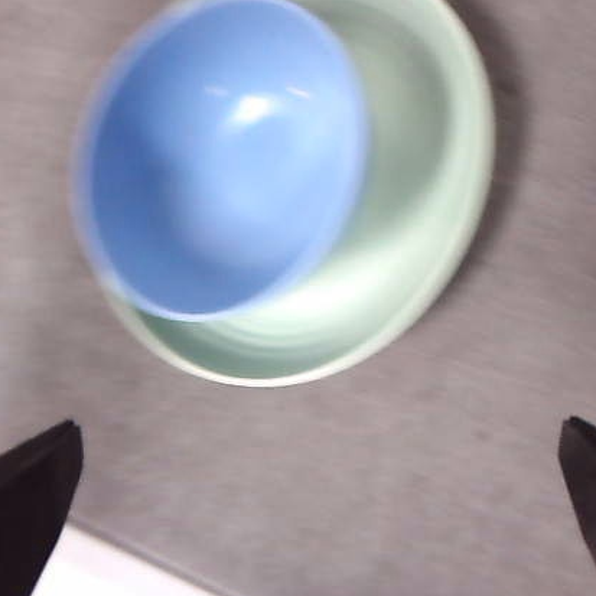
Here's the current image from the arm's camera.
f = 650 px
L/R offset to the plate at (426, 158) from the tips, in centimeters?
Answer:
right: 4.7 cm
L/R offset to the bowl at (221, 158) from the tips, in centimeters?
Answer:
left: 5.0 cm
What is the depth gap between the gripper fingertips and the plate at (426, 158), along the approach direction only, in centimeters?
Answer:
approx. 18.6 cm
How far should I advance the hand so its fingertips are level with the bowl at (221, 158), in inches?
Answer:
approx. 8.8 in
